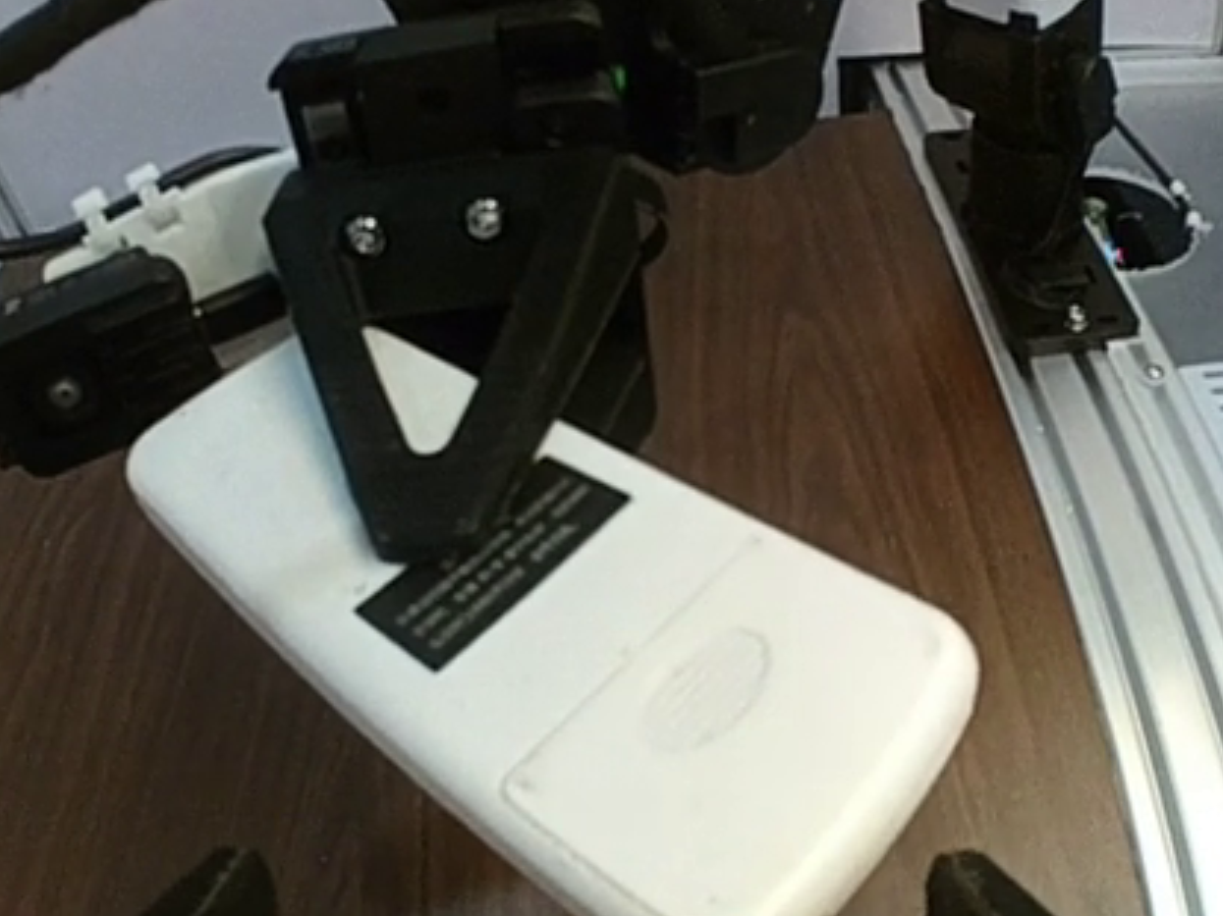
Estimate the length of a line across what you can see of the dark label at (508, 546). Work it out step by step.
Physical size ~ 3.4 cm
Opposite edges: (399, 640), (589, 477)
Size in pixels = sqrt((589 - 399)**2 + (640 - 477)**2) = 250 px
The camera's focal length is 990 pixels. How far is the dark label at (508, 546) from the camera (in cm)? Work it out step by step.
Depth = focal length * physical size / size in pixels = 990 * 3.4 / 250 = 13.5 cm
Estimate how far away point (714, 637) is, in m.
0.112
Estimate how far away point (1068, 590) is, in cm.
35.1
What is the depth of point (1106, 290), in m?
0.447
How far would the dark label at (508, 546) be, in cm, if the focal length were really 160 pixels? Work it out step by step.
Depth = focal length * physical size / size in pixels = 160 * 3.4 / 250 = 2.2 cm
